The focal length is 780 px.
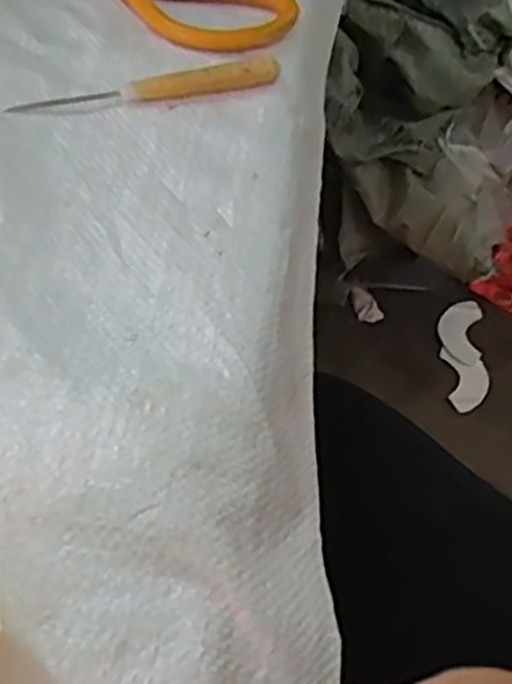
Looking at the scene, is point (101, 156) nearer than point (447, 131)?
Yes

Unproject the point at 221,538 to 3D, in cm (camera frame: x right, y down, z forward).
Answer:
(-1.2, 6.9, 27.1)

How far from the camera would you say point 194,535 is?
10.55 inches

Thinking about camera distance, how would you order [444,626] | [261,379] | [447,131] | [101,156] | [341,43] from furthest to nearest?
[447,131] → [341,43] → [444,626] → [101,156] → [261,379]

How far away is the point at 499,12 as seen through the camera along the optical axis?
2.879ft

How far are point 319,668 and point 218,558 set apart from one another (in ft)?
0.169

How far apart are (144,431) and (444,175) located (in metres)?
0.818

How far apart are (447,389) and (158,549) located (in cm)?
90.9

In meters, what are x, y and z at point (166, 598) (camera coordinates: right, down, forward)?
(-0.030, 0.087, 0.261)

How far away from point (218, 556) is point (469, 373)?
0.926 metres

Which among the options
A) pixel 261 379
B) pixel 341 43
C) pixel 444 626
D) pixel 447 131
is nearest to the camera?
pixel 261 379

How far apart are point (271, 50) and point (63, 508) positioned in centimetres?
26.1

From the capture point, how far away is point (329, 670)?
0.269m

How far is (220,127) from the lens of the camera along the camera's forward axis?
382 millimetres

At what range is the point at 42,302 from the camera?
12.60 inches

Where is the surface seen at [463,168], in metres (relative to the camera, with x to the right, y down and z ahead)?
(0.267, -0.223, 1.015)

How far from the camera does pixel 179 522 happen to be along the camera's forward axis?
26.9 centimetres

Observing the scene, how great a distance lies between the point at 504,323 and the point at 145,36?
888mm

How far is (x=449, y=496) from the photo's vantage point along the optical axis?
19.49 inches

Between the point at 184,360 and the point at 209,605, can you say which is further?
the point at 184,360

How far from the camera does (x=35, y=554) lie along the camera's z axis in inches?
10.47

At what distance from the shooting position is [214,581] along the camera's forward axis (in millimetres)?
263

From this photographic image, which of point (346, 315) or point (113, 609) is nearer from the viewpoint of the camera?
point (113, 609)
